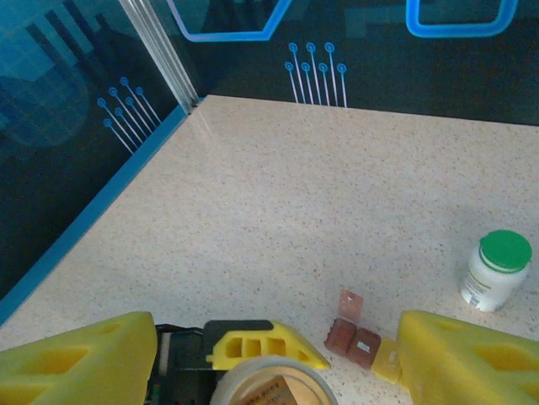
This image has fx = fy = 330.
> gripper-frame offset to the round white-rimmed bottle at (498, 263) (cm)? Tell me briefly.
Move 21.0 cm right, 11.0 cm down and 18.1 cm forward.
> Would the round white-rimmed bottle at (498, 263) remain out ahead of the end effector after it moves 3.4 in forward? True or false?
True
